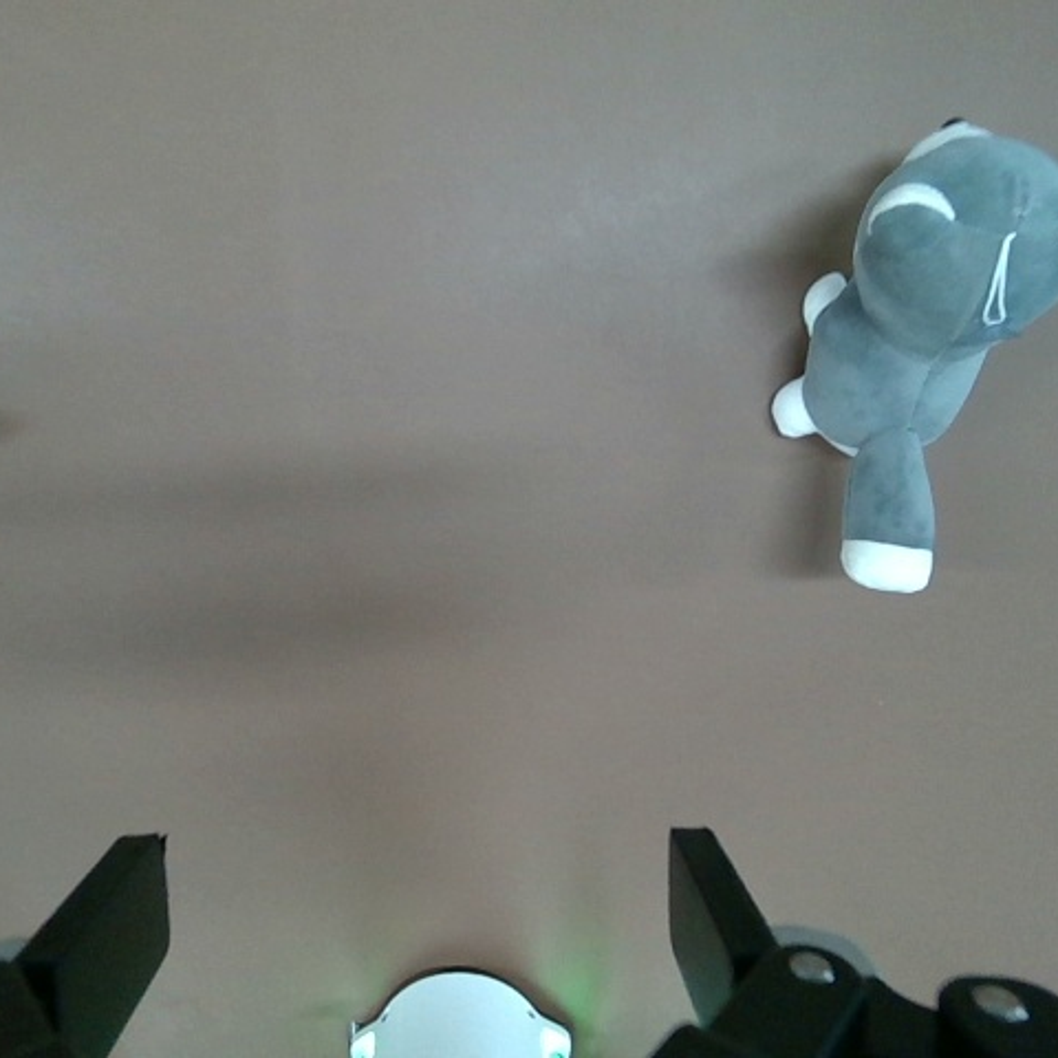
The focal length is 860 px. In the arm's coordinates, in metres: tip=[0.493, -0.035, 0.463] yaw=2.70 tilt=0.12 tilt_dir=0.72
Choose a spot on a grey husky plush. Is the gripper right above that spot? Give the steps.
Grey husky plush: at (977, 236)
Going straight down, the gripper lands at: (484, 469)
Gap right in the picture ≈ 0.257 m
Gap up in the picture ≈ 0.144 m
Picture right, in the arm's axes = (cos(yaw), sin(yaw)) = (cos(2.70), sin(2.70)) = (-0.904, 0.427)
Picture up, in the arm's axes = (-sin(yaw), cos(yaw)) = (-0.427, -0.904)
Move = gap right · picture right + gap up · picture up = 0.257 · (-0.904, 0.427) + 0.144 · (-0.427, -0.904) = (-0.294, -0.020) m
Goal = tip + move = (0.493, -0.035) + (-0.294, -0.020) = (0.199, -0.055) m
Length of the move = √((-0.294)² + (-0.020)²) = 0.295 m
Lined up (within 0.02 m)? 0.295 ≥ 0.02, so no
